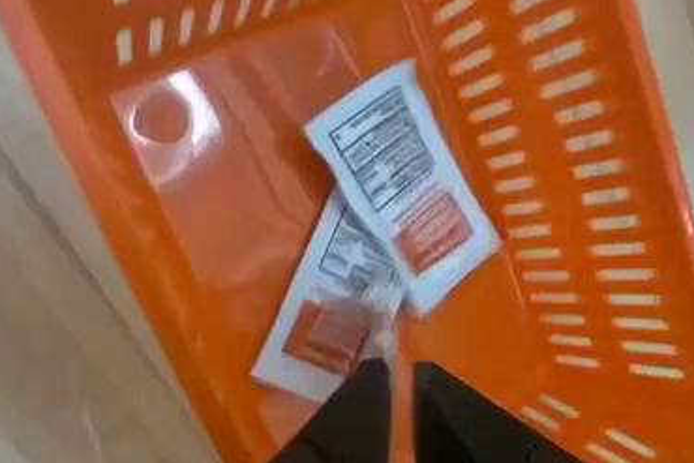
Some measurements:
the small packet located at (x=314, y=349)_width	1.0 inches
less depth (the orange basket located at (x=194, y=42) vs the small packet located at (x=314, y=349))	The orange basket
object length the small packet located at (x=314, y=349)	1.8 inches
